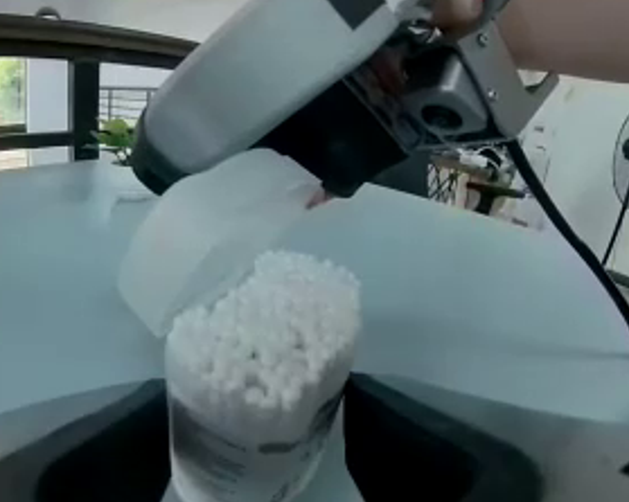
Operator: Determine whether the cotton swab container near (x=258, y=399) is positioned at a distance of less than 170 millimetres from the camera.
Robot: yes
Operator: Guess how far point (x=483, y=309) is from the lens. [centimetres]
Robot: about 28.3 centimetres
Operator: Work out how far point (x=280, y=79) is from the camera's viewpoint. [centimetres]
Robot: about 7.9 centimetres
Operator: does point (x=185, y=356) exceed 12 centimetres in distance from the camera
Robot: no
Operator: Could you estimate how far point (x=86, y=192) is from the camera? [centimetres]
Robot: about 38.3 centimetres
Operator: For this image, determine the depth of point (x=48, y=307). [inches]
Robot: about 6.9 inches
